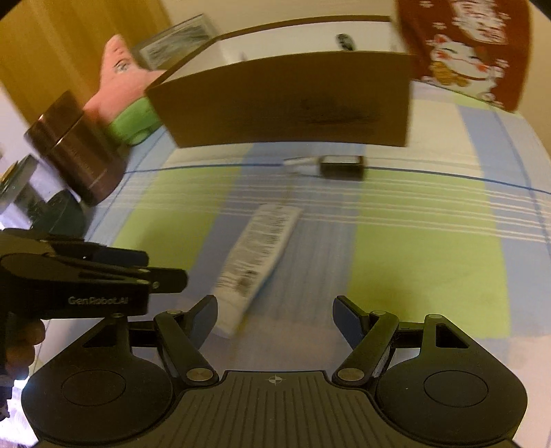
Query: How far would I have to move to get from the surface at [315, 331] to the surface at [465, 122] in a straight line? I need it in mm. Tell me briefly.
Result: 346mm or so.
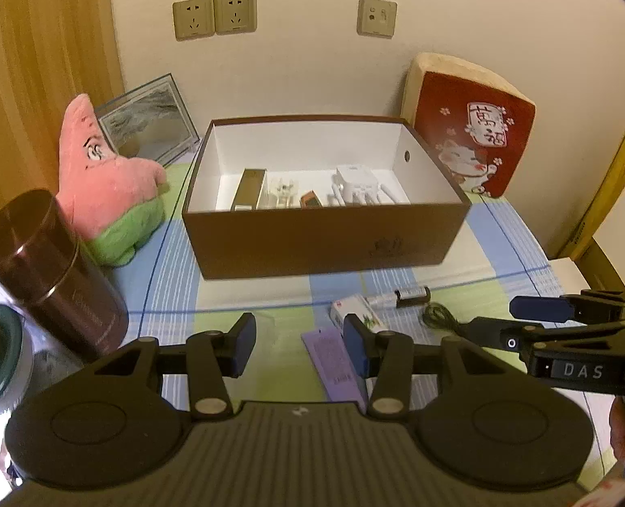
Query: How far would I have to move to get from the surface at [439, 145] to the surface at [391, 107] in a straight line? I need it in mm. Tell me briefly.
Result: 231mm or so.
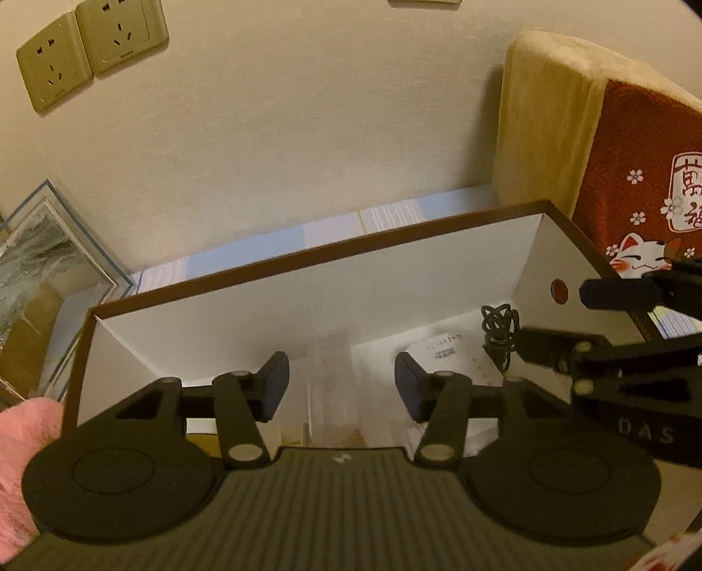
Query: How far would I have to move to get from the surface at [508, 198] to the surface at [405, 513] in a straight line? I need it in mm. Tell me briefly.
Result: 357mm or so.
